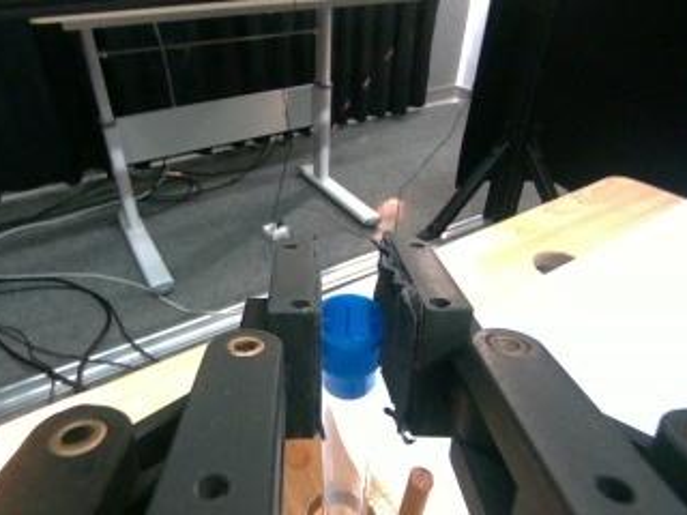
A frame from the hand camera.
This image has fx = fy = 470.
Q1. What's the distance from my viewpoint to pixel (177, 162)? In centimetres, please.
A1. About 204.2 cm.

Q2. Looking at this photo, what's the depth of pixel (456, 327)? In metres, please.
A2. About 0.076 m.

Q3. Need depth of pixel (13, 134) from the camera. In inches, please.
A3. About 63.3 in.

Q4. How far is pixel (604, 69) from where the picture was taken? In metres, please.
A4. About 1.178 m.

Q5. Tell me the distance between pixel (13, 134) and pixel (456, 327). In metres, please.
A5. About 2.017 m.

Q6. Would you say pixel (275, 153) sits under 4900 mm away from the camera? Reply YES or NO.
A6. YES.

